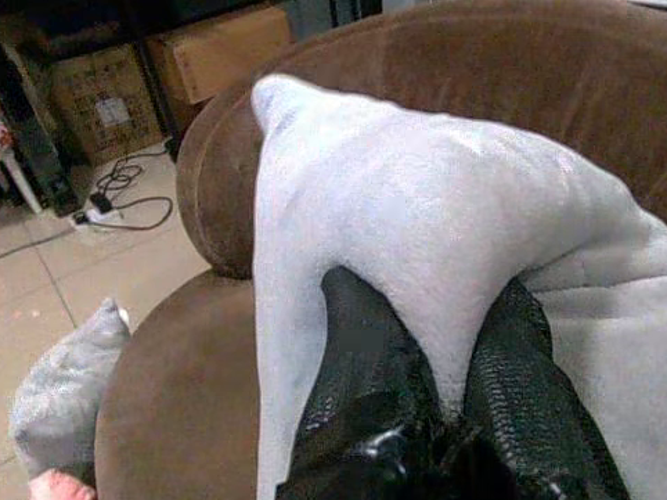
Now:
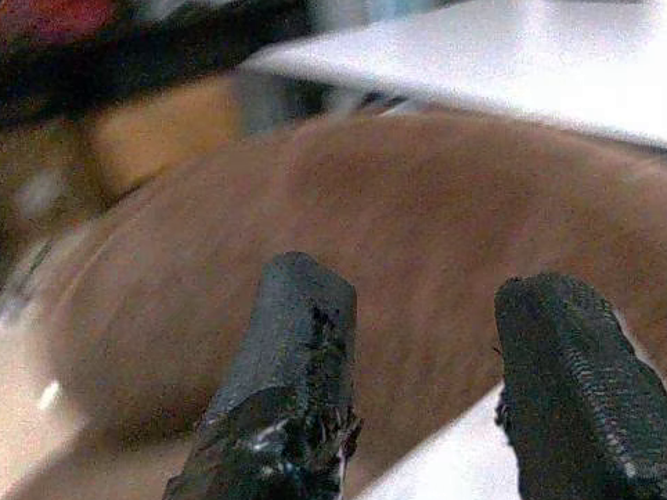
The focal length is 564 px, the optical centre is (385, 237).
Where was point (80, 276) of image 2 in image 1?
[218, 129]
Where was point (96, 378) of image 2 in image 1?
[228, 214]
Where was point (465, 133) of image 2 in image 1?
[538, 5]
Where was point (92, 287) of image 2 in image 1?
[227, 138]
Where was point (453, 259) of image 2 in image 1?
[527, 102]
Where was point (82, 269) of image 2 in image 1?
[219, 124]
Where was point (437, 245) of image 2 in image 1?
[514, 93]
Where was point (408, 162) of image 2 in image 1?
[490, 30]
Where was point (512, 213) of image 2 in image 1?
[577, 61]
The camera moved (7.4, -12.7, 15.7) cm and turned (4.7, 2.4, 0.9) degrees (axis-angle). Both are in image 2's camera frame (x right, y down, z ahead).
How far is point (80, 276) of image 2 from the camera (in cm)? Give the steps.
Same point in image 1: (218, 129)
Lens distortion: small
Without the rotation = (218, 129) rotated by (-4.7, -2.4, -0.9) degrees = (193, 178)
Shift in x = 193 - 80 = 113 px
Pixels from centre = 193 - 385 = -192 px
Depth = (focal length * move right - pixels from centre * move ahead) / shift = (564 * 7.4 - (-192) * 15.7) / 113 = (4173.6 - (-3014.4)) / 113 = 7188 / 113 = 63.6 cm
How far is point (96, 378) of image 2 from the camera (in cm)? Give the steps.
Same point in image 1: (228, 214)
Lens distortion: small
Without the rotation = (228, 214) rotated by (-4.7, -2.4, -0.9) degrees = (202, 263)
Shift in y = 263 - 378 = -115 px
Pixels from centre = 263 - 237 = 26 px
Depth = (focal length * move down - pixels from centre * move ahead) / shift = (564 * (-12.7) - 26 * 15.7) / (-115) = (-7162.8 - 408.2) / (-115) = -7571 / (-115) = 65.8 cm
